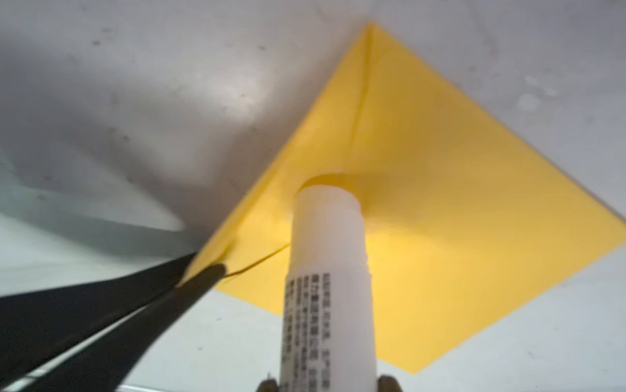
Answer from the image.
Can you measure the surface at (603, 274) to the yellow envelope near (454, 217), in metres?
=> 0.065 metres
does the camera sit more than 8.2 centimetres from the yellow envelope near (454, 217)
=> Yep
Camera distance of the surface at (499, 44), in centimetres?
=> 8.1 centimetres
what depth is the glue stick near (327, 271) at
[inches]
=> 3.6 inches
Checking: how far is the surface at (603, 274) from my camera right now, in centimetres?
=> 12.5 centimetres
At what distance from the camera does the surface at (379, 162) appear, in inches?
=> 4.1 inches
